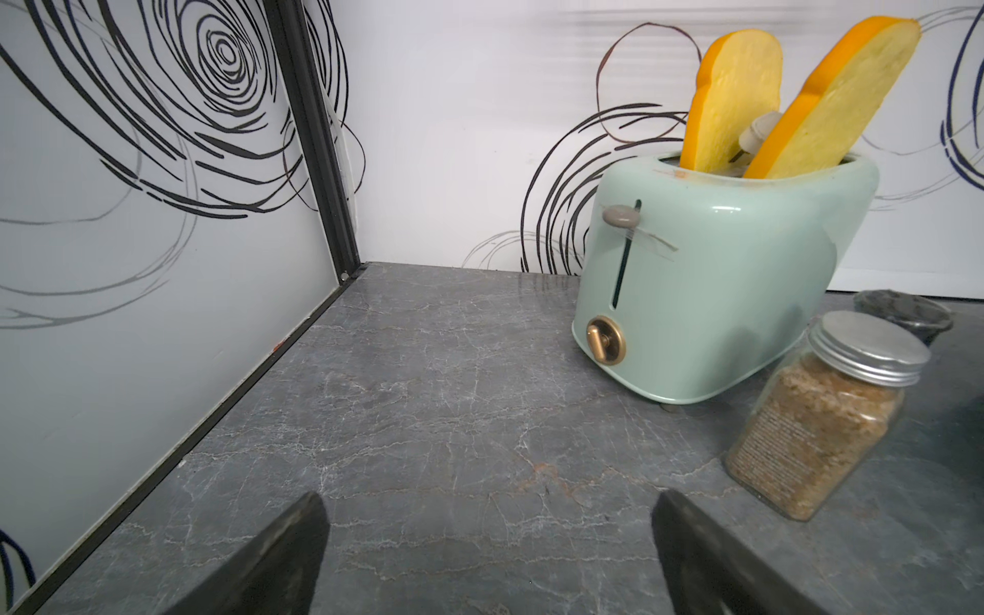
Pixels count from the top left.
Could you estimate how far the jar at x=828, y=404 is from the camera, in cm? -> 17.7 centimeters
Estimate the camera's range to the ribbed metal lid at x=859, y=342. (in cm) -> 16.8 centimeters
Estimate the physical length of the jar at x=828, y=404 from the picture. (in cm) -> 11.8 centimeters
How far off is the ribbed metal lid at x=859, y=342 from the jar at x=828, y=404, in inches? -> 1.3 inches
